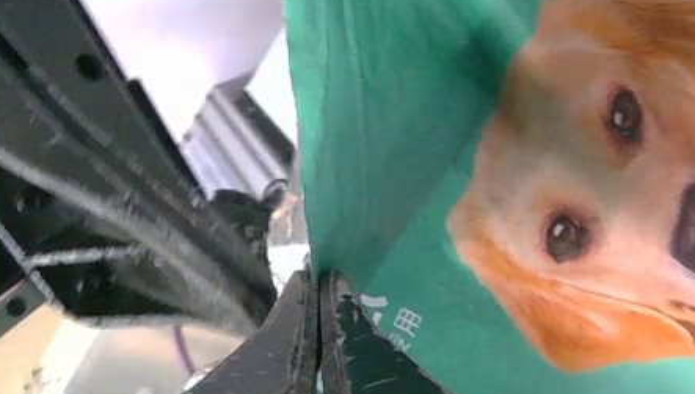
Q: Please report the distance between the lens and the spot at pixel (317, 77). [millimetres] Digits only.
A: 147
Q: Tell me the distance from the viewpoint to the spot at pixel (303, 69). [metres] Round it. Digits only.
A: 0.15
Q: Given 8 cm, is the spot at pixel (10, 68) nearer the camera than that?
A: no
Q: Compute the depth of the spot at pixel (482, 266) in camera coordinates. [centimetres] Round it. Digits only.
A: 16
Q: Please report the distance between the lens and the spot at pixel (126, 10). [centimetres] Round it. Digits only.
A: 73
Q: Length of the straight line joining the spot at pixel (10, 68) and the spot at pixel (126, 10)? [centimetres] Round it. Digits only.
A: 60
